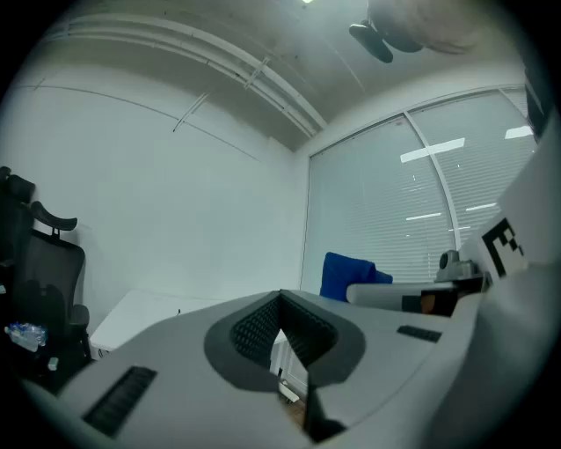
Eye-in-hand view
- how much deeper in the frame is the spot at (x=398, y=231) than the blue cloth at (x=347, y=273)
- Around 21.6 inches
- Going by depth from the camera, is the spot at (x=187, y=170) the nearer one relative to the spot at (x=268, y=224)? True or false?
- True
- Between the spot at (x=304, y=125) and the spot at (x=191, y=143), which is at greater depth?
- The spot at (x=304, y=125)
